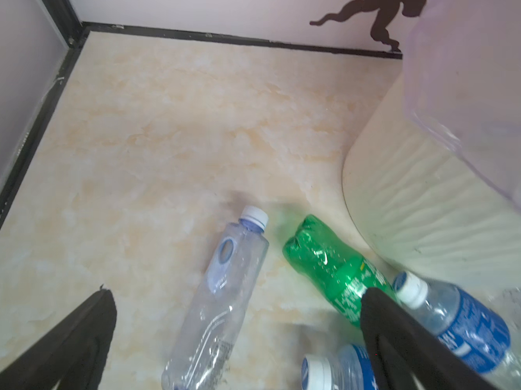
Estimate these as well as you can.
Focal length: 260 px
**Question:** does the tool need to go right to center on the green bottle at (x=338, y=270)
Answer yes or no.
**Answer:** yes

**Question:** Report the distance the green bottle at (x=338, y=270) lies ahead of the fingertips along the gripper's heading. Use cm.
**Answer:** 12.8 cm

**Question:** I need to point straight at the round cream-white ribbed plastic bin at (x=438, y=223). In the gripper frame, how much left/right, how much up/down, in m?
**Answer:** 0.175 m right / 0.060 m down

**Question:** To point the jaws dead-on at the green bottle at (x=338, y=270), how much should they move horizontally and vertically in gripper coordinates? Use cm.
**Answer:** 10.8 cm right / 13.0 cm down

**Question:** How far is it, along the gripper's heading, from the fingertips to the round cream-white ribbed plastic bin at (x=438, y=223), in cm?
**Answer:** 11.2 cm

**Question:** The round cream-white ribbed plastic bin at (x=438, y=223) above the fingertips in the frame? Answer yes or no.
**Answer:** yes

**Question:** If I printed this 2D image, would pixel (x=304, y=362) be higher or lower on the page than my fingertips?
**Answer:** lower

